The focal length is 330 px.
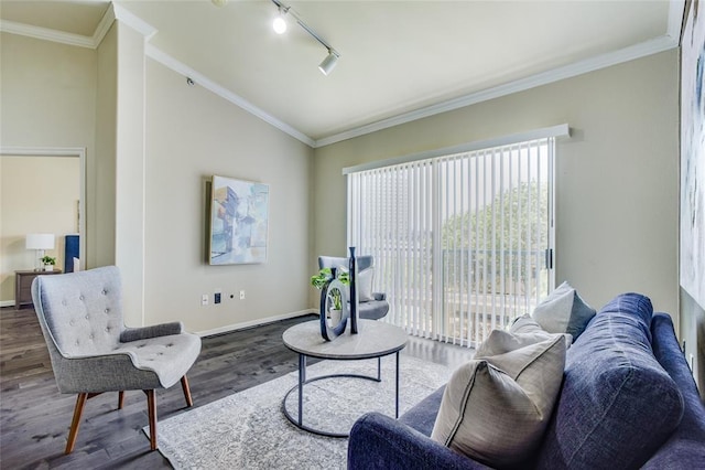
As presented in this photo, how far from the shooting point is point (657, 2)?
2.19m

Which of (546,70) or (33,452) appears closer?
(33,452)

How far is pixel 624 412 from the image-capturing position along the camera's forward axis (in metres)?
0.65

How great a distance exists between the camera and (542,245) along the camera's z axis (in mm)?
2996

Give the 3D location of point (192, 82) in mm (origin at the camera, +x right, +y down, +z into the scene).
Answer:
(-1779, -1694, 3703)

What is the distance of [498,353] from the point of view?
3.43ft

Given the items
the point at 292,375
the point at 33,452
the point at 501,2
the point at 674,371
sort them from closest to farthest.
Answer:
the point at 674,371, the point at 33,452, the point at 501,2, the point at 292,375

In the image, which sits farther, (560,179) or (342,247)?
(342,247)

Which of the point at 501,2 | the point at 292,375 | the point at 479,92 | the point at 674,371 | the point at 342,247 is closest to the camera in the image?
the point at 674,371

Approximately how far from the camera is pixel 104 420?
211cm

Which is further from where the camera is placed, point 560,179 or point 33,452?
point 560,179

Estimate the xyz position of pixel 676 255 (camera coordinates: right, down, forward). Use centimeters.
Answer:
(236, 15, 242)

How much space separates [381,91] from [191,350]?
9.91 feet

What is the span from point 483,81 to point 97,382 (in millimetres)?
3730

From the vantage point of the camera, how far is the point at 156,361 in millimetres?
1905

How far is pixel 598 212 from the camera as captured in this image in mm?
2770

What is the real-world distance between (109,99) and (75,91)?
547 millimetres

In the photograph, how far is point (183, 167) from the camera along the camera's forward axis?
366cm

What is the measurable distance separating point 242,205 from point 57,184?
4.43 m

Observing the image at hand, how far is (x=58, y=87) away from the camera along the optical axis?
10.6 ft

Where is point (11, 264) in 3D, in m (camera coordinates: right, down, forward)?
(-5.70, 0.49, 5.58)

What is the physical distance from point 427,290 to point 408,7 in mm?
2695

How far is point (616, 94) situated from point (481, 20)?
50.3 inches
